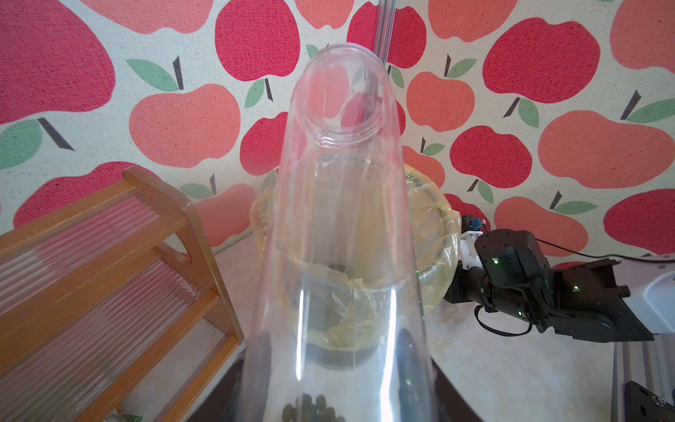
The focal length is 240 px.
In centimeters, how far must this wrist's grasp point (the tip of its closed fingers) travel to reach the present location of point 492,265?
28.4

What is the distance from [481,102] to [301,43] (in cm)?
44.8

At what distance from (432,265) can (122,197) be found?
328mm

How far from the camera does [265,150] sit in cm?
57.3

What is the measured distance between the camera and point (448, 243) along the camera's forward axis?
259 mm

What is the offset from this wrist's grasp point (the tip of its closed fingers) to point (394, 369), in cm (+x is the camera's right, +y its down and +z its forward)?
(3.7, 4.0, 4.5)

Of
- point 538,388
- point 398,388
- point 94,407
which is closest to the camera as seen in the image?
point 398,388

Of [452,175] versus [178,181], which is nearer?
[178,181]

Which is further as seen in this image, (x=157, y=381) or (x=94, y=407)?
(x=157, y=381)

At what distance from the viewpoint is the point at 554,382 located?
40.8 cm

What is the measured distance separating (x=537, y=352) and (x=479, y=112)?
49.7 cm

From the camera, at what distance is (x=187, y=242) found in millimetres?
266

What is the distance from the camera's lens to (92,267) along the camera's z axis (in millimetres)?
182

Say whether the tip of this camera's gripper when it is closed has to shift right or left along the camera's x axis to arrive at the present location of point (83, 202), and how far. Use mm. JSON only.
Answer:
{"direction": "left", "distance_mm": 248}

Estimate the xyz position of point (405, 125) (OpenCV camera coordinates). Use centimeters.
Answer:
(22.6, -24.0, 74.0)

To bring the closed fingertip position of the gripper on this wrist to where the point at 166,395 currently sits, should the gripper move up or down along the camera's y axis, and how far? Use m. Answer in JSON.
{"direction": "down", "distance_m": 0.218}

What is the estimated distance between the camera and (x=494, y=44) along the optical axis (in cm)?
51.7

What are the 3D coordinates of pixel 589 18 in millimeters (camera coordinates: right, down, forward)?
(450, -309, 413)

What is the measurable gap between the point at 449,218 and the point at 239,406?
27.8 cm

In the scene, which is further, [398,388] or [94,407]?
[94,407]

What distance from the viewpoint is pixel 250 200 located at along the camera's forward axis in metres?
0.60

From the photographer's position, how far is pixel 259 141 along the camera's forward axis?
549 millimetres

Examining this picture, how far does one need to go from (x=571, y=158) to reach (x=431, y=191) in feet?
1.39

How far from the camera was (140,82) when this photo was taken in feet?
1.16

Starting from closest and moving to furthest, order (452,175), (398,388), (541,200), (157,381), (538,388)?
(398,388)
(157,381)
(538,388)
(541,200)
(452,175)

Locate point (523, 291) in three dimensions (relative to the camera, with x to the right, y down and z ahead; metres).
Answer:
(0.229, 0.096, 0.283)

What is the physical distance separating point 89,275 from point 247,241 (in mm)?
425
